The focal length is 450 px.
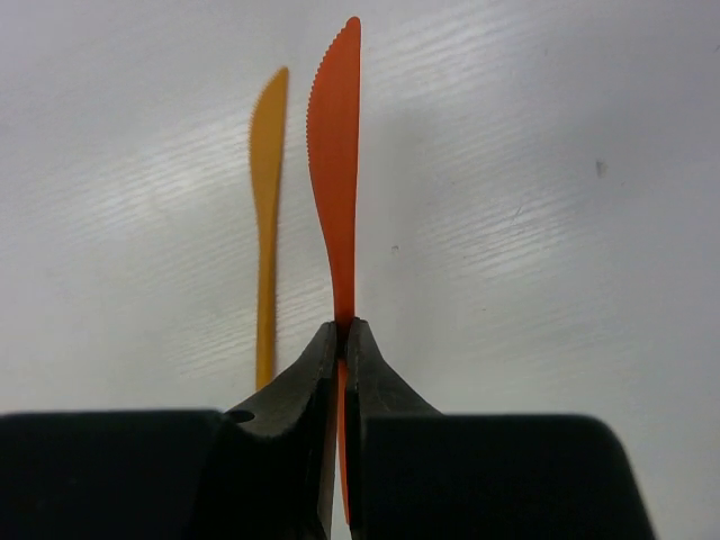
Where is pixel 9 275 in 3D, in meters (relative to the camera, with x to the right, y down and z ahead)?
(-0.168, 0.001, 0.209)

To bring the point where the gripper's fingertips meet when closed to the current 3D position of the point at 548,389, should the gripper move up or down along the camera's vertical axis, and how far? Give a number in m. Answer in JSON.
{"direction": "down", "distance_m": 0.038}

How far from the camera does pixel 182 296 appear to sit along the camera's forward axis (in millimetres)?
208

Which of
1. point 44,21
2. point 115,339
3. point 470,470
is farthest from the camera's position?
point 115,339

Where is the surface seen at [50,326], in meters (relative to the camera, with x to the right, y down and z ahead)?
(-0.154, 0.027, 0.217)

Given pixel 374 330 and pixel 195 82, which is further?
pixel 374 330

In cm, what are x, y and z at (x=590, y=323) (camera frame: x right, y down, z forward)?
(10.5, 2.3, 20.4)

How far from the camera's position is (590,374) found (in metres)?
0.21

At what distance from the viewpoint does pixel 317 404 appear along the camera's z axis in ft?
0.27

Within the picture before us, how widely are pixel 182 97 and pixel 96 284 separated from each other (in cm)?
9.7

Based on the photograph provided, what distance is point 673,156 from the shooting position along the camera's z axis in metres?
0.18

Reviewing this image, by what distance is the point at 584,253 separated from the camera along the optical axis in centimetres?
19.3

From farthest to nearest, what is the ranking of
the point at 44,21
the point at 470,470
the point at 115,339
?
the point at 115,339
the point at 44,21
the point at 470,470

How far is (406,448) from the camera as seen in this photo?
1.27 inches

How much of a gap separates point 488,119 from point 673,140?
0.246 feet

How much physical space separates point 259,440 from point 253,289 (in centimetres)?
16.9

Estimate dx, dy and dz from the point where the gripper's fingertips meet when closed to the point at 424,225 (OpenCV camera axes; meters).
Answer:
(0.032, -0.040, 0.043)

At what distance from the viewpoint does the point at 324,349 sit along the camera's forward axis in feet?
0.37

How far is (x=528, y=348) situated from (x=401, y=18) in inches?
6.00

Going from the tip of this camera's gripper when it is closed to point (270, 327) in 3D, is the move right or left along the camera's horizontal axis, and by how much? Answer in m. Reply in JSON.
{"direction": "left", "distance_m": 0.038}

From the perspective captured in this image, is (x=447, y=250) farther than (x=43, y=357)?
No

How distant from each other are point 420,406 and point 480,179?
12.9 centimetres

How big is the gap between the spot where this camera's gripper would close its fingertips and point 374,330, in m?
0.06

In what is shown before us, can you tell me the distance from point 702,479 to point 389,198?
8.67 inches

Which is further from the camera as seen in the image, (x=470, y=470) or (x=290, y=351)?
(x=290, y=351)

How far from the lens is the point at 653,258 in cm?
19.3

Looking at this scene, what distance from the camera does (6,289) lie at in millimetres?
211
